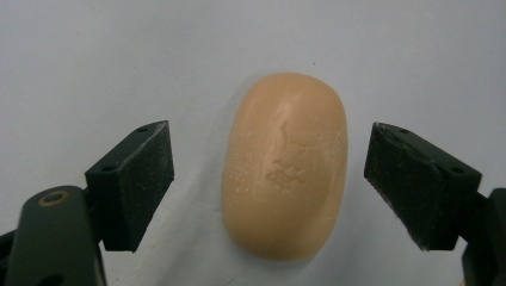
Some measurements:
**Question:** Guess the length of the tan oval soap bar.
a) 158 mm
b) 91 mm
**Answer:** b)

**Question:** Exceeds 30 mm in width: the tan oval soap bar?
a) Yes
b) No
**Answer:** a)

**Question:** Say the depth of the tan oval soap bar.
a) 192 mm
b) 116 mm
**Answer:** b)

